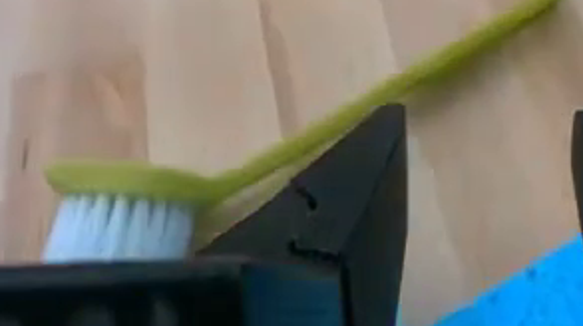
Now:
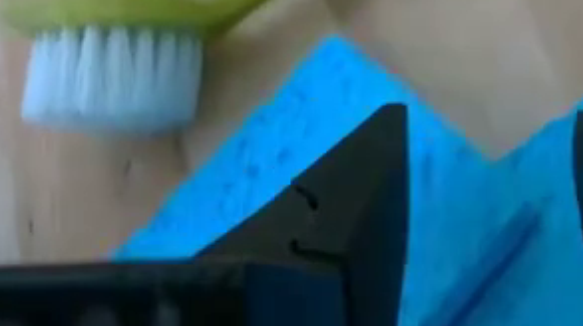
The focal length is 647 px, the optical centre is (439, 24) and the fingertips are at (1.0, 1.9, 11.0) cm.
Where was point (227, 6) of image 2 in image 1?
[218, 188]
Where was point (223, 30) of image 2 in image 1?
[211, 205]
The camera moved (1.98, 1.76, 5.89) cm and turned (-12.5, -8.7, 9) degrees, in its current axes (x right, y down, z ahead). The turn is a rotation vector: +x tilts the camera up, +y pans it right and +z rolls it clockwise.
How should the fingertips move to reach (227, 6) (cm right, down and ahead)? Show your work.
Match in image 1: (218, 188)
Lens distortion: small
Without the rotation = (218, 188) rotated by (12.5, 8.7, -9) degrees = (344, 63)
Disparity in x = 344 - 227 = 117 px
Pixels from centre = 344 - 439 = -95 px
Depth = (focal length * move right - pixels from centre * move ahead) / disparity = (647 * 1.98 - (-95) * 5.89) / 117 = (1281.06 - (-559.55)) / 117 = 1840.61 / 117 = 15.7 cm
Right of the camera = (x - centre x) * depth / focal length = (227 - 439) * 15.7 / 647 = -5.1 cm
Down from the camera = (y - centre y) * depth / focal length = (6 - 24) * 15.7 / 647 = -0.4 cm
Offset = (right, down, depth) - fingertips = (-5.1, -0.4, 15.7) - (1.0, 1.9, 11.0) = (-6.1, -2.3, 4.7) cm
Between the fingers? no
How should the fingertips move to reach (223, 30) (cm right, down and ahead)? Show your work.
Match in image 1: (211, 205)
Lens distortion: small
Without the rotation = (211, 205) rotated by (12.5, 8.7, -9) degrees = (341, 79)
Disparity in x = 341 - 223 = 118 px
Pixels from centre = 341 - 439 = -98 px
Depth = (focal length * move right - pixels from centre * move ahead) / disparity = (647 * 1.98 - (-98) * 5.89) / 118 = (1281.06 - (-577.22)) / 118 = 1858.28 / 118 = 15.7 cm
Right of the camera = (x - centre x) * depth / focal length = (223 - 439) * 15.7 / 647 = -5.2 cm
Down from the camera = (y - centre y) * depth / focal length = (30 - 24) * 15.7 / 647 = 0.1 cm
Offset = (right, down, depth) - fingertips = (-5.2, 0.1, 15.7) - (1.0, 1.9, 11.0) = (-6.2, -1.8, 4.7) cm
Between the fingers? no
